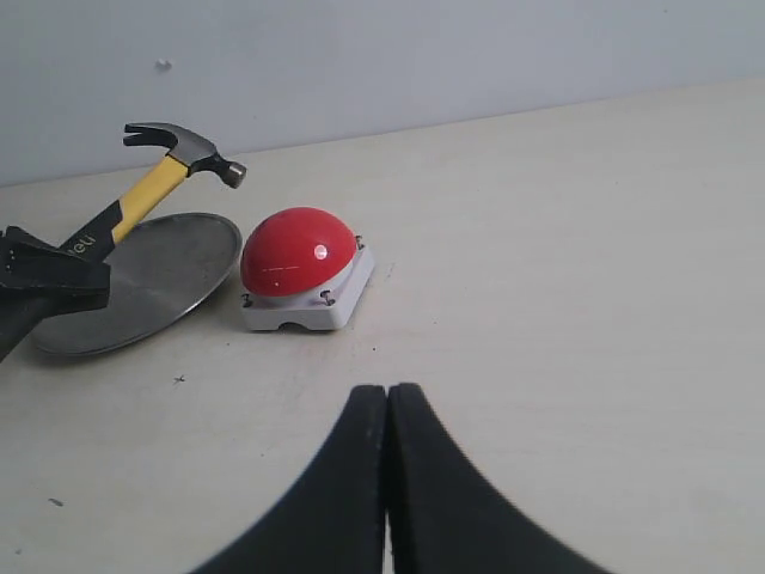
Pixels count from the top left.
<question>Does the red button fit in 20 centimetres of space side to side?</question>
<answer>Yes</answer>
